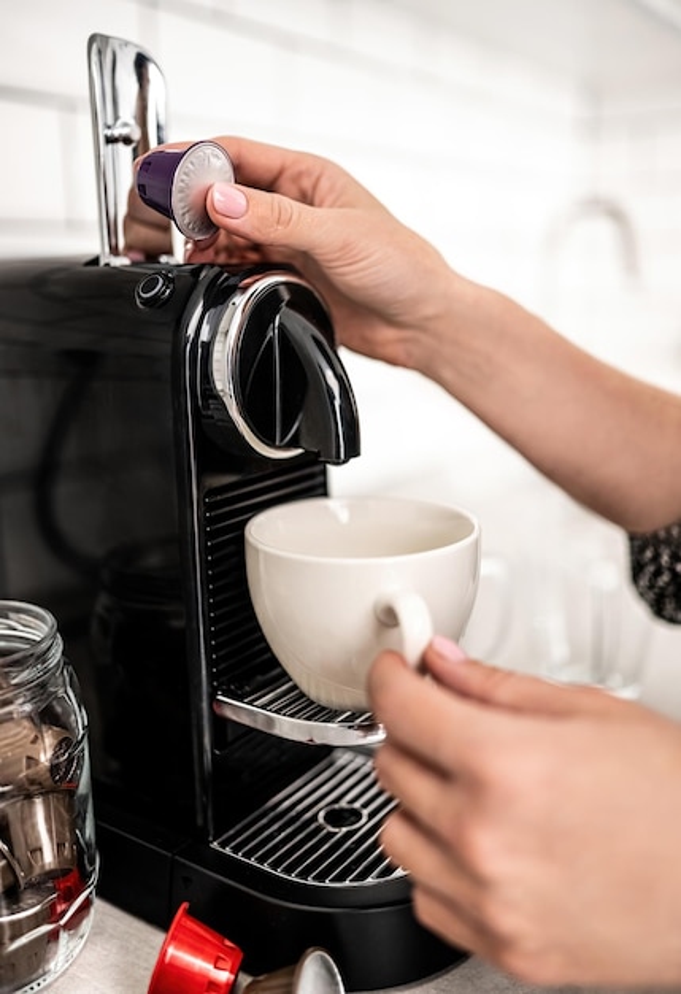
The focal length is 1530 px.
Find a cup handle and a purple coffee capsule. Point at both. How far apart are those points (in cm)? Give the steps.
Cup handle: at (407, 621), depth ≈ 52.1 cm
Purple coffee capsule: at (184, 184), depth ≈ 58.9 cm
Offset across the image ≈ 18.2 cm
Depth offset = 58.9 − 52.1 = 6.8 cm
Distance = √(offset across the image² + depth offset²) = √(18.2² + 6.8²) = 19.4 cm
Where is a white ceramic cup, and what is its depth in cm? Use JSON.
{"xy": [357, 585], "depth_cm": 55.1}
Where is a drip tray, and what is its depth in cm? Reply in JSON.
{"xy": [319, 828], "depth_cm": 62.5}
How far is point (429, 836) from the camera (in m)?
0.483
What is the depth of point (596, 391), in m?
0.781
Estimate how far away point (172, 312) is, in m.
0.580
